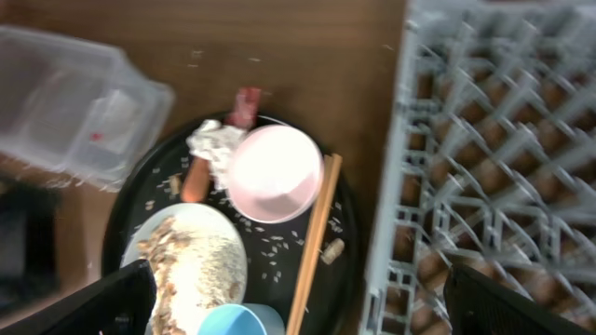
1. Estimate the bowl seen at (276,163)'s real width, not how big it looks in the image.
It measures about 11.9 cm.
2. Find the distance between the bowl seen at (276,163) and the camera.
About 40.6 cm from the camera.
